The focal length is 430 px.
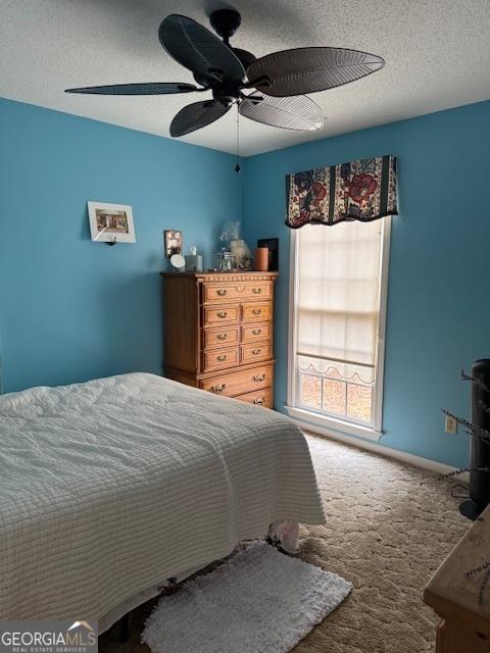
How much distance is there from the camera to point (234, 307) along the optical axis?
12.0 ft

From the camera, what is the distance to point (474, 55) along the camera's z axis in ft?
7.00

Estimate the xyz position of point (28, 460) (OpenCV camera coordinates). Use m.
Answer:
(-0.86, 0.53, 1.69)

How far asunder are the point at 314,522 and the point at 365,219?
7.32 feet

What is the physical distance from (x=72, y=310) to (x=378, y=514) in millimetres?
2494

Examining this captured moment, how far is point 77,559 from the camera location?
1.39 meters

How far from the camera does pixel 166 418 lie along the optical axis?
217 centimetres

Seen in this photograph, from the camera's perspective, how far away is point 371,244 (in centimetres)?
339

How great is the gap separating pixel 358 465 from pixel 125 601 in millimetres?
2082

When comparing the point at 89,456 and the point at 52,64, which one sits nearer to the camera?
the point at 89,456

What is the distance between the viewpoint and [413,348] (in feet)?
10.5

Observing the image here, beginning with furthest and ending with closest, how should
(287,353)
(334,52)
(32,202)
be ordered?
(287,353) → (32,202) → (334,52)

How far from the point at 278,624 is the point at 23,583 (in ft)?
3.35

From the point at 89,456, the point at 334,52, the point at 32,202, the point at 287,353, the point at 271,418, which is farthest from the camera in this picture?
the point at 287,353

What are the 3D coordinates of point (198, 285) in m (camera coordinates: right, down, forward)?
(-0.37, -0.33, 3.36)

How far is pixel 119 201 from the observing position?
335 centimetres

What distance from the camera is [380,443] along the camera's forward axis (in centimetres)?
345

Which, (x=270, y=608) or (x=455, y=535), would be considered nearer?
(x=270, y=608)

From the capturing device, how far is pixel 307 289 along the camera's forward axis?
152 inches

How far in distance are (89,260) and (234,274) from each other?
1.15 m

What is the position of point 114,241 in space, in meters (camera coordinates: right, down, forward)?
(-1.02, -0.66, 3.33)

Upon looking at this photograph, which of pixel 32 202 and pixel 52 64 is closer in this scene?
pixel 52 64

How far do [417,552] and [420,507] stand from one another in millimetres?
470
